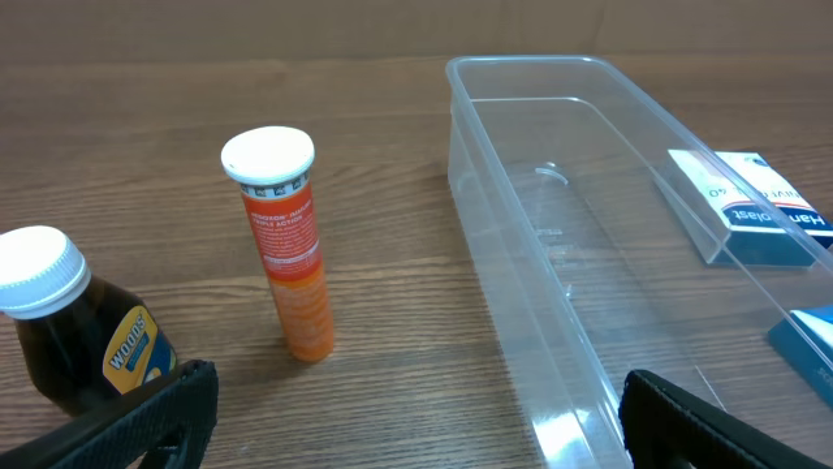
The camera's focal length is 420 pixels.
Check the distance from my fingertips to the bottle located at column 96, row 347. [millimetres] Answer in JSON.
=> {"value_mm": 149}
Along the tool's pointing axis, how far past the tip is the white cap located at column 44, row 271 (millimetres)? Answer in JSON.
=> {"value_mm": 53}
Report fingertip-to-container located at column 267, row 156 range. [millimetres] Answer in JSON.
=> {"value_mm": 101}
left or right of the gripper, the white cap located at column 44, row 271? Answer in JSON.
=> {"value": "left"}
